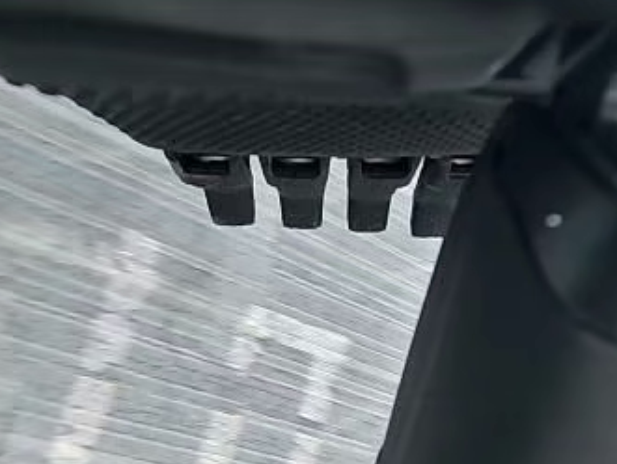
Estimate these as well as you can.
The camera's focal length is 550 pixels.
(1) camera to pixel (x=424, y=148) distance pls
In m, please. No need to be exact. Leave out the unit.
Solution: 0.08
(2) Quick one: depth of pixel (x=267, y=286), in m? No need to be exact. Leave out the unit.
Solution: 0.76
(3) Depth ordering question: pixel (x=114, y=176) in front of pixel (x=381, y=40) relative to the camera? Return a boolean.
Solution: false
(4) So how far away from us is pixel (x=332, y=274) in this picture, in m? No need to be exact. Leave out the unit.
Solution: 0.82
